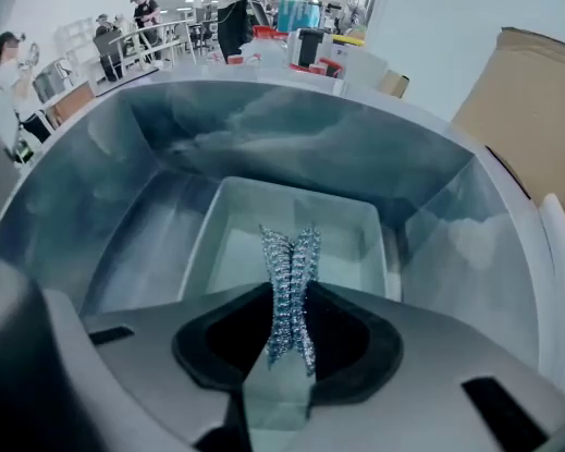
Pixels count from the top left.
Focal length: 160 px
does the surface at (435, 237) exceed 20 centimeters in distance from the camera
No.
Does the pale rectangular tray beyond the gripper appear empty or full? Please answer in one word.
Empty
How far from the camera would you say the point located at (287, 269) is? Reply in plain English.
Estimated at 10.7 centimeters.
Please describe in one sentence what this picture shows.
A gripper with glittering, ridged finger surfaces is positioned above a pale rectangular tray within a larger grey-blue container, while people and cluttered tables are visible in the room behind.
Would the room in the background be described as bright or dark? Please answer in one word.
Bright
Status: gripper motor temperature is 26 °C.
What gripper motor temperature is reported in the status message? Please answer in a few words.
26 °C
Based on this photo, what's the distance between the surface at (293, 332) and the point located at (287, 269)? Reply in plain English.
4.5 centimeters
